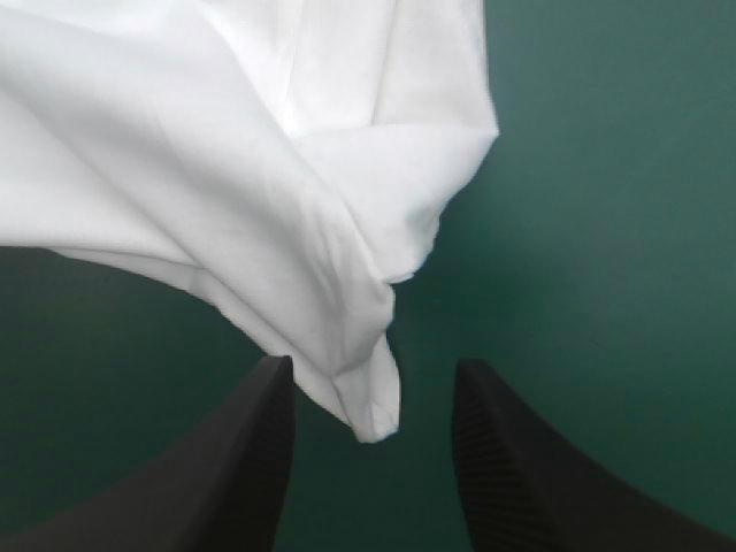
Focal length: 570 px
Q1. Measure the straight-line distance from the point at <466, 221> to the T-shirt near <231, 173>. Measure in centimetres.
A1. 8.5 cm

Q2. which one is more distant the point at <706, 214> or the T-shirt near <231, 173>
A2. The point at <706, 214>

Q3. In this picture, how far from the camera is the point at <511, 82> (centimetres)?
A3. 19.8 cm

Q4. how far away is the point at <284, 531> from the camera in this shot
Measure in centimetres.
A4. 22.6 cm

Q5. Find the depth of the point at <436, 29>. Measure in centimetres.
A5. 19.1 cm

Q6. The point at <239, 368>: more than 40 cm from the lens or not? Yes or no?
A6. No

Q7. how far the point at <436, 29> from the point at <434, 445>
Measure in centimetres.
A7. 14.9 cm

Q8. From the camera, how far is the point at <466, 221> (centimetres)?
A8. 20.4 cm

